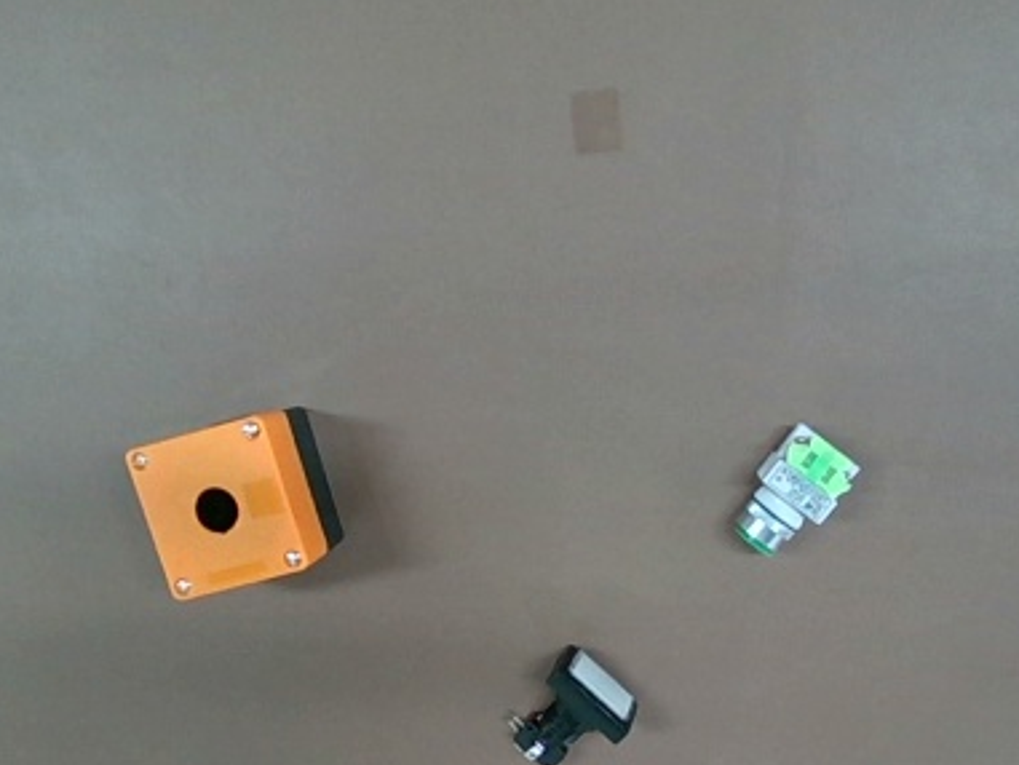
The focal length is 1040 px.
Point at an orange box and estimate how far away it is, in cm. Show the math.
Location: (236, 501)
Edge pixels: (151, 529), (323, 479)
Size in the image = √((323 - 151)² + (529 - 479)²) = 179 px
Actual size ≈ 8.6 cm
Distance from the camera = focal length × actual size / size in the image = 1040 × 8.6 / 179 = 50.0 cm
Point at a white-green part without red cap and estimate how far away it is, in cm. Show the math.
Location: (806, 469)
Edge pixels: (753, 546), (830, 443)
Size in the image = √((830 - 753)² + (546 - 443)²) = 129 px
Actual size ≈ 6.3 cm
Distance from the camera = focal length × actual size / size in the image = 1040 × 6.3 / 129 = 50.8 cm
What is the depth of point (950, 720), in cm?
56.0
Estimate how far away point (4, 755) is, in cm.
59.6
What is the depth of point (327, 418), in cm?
54.6
